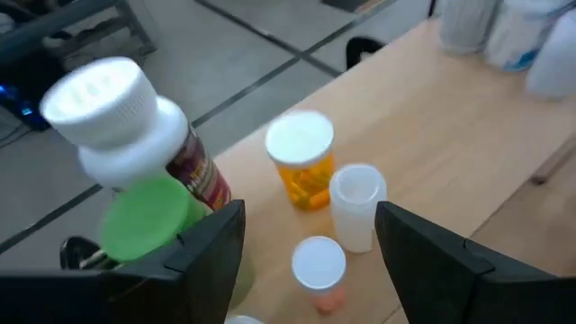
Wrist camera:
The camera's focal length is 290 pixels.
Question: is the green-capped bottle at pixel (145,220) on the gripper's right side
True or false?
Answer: False

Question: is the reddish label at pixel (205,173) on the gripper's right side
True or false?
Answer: False

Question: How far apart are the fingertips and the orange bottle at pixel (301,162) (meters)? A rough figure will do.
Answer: About 0.07 meters

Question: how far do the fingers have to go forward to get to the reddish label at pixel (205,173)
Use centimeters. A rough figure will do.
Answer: About 8 centimeters

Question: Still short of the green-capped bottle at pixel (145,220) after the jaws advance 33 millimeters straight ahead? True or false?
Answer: False

